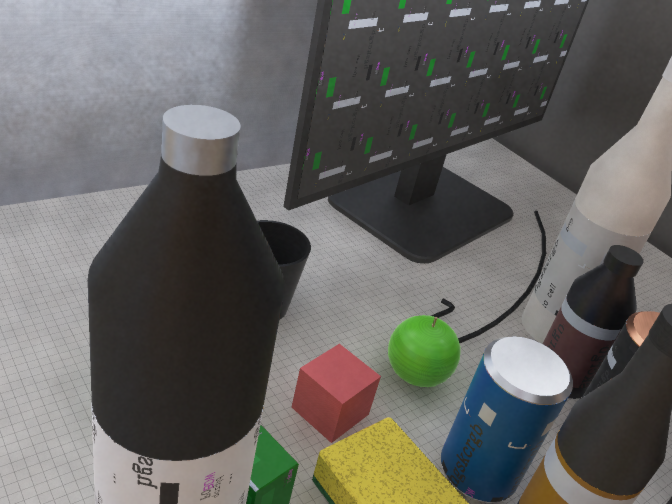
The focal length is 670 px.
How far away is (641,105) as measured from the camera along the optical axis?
89.8cm

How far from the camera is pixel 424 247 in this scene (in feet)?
2.554

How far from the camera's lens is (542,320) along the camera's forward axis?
0.680 metres

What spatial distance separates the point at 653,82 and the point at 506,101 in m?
0.202

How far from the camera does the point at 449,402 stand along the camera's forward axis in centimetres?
59.7

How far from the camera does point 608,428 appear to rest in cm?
38.8

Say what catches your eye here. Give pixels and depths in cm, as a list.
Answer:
- bottle (623, 419): 38.3 cm
- block (335, 392): 51.8 cm
- can (505, 418): 46.2 cm

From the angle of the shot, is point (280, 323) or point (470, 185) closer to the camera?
point (280, 323)

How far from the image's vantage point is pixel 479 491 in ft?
1.663

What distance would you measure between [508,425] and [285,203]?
30.8cm

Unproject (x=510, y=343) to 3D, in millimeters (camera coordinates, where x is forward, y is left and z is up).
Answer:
(488, -129, -68)

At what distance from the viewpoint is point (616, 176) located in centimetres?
58.3

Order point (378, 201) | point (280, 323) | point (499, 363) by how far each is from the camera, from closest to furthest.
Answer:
1. point (499, 363)
2. point (280, 323)
3. point (378, 201)

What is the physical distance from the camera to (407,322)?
594 millimetres

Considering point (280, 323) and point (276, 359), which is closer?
point (276, 359)

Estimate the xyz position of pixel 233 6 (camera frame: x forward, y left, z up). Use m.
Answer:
(0.788, 0.121, 0.289)

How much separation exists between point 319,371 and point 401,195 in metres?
0.375

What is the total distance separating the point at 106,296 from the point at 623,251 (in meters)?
0.453
